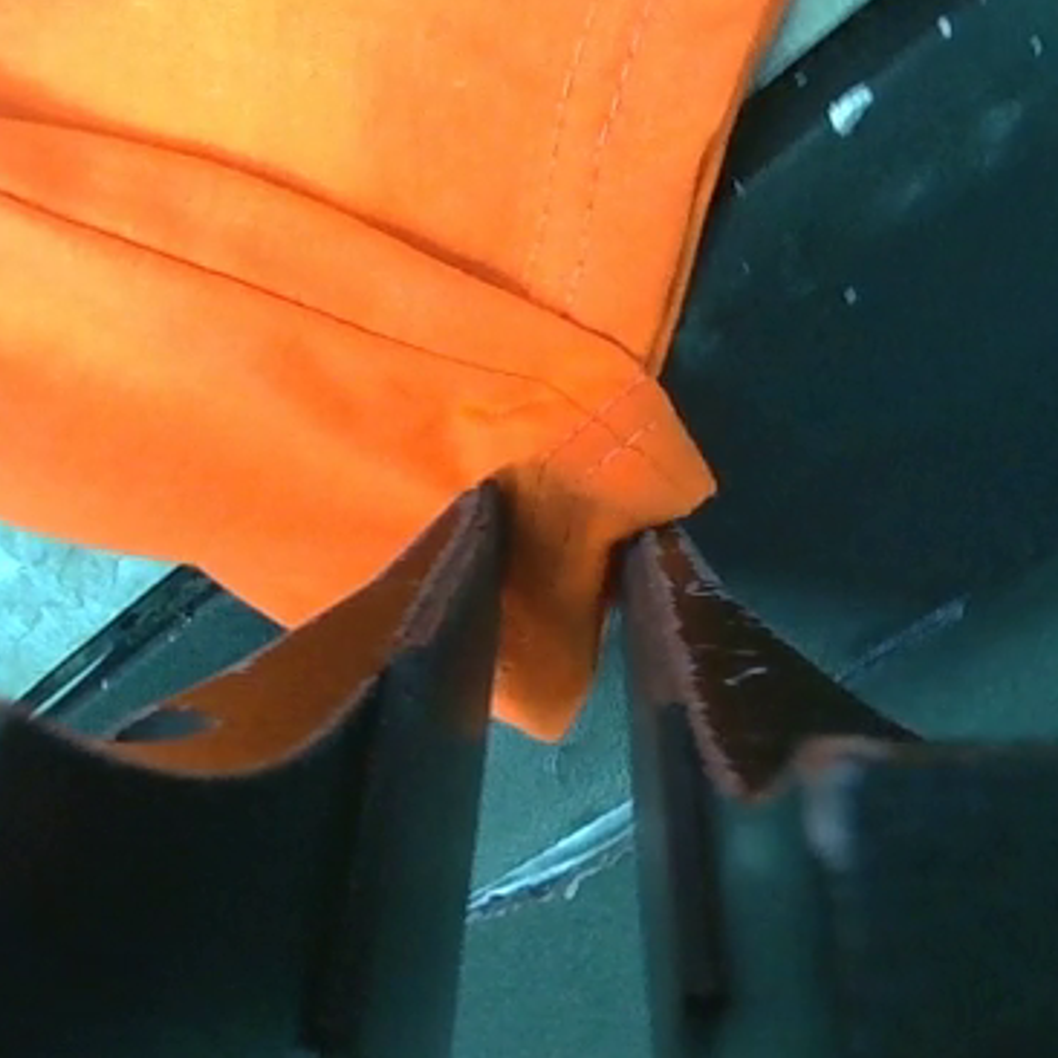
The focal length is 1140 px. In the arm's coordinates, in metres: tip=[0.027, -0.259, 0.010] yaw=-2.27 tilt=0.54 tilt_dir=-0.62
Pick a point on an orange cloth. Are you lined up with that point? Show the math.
Orange cloth: at (215, 85)
Where the gripper would land: (560, 517)
Gap right in the image ≈ -0.040 m
Gap up in the image ≈ 0.055 m
Image right, in the arm's axes = (cos(yaw), sin(yaw)) = (cos(-2.27), sin(-2.27)) = (-0.644, -0.765)
Image up, in the arm's axes = (-sin(yaw), cos(yaw)) = (0.765, -0.644)
Move = gap right * image right + gap up * image up = -0.040 * (-0.644, -0.765) + 0.055 * (0.765, -0.644) = (0.068, -0.005) m
Goal = tip + move = (0.027, -0.259) + (0.068, -0.005) = (0.095, -0.264) m
Length of the move = sqrt(0.068^2 + (-0.005)^2) = 0.068 m
Lined up (within 0.02 m)? 0.068 >= 0.02, so no
